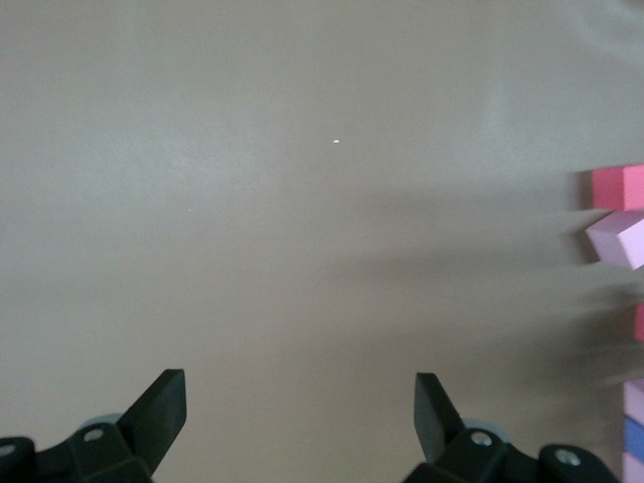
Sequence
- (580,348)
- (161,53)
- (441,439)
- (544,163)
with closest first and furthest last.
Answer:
1. (441,439)
2. (161,53)
3. (544,163)
4. (580,348)

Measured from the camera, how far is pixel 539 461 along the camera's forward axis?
0.100 metres

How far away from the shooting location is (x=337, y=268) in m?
0.593

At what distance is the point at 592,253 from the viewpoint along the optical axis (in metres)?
0.605

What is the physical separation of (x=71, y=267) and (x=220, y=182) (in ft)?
0.844

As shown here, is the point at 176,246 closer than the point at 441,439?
No

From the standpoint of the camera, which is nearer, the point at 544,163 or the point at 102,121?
the point at 102,121

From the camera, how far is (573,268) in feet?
1.992

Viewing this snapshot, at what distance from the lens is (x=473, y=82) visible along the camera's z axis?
55.9cm

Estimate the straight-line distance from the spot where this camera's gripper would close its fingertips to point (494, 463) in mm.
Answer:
87

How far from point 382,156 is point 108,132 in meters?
0.394

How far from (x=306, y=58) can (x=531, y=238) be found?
43.0cm

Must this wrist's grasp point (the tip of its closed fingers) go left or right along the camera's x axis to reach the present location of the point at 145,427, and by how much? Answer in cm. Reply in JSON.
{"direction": "left", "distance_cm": 4.5}

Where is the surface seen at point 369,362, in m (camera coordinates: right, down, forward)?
(0.071, 0.186, 0.619)

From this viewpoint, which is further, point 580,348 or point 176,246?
point 580,348

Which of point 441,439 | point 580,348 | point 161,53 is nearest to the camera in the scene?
point 441,439

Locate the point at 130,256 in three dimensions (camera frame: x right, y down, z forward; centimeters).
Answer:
(-29.0, 1.5, 57.7)

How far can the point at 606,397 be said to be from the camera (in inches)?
25.45

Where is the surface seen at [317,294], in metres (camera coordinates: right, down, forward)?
(-0.012, 0.074, 0.598)

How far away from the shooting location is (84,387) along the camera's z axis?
0.606 m

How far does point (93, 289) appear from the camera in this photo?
0.583 m

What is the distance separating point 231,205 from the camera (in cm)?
57.2

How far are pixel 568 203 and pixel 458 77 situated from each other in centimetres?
25.4

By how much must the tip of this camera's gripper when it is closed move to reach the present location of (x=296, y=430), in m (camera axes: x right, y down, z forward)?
(-0.036, 0.238, 0.468)

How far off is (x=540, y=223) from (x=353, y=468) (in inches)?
19.57

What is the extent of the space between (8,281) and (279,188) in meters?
0.426

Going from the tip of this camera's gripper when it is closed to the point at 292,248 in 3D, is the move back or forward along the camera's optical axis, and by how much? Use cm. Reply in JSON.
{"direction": "forward", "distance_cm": 42.1}
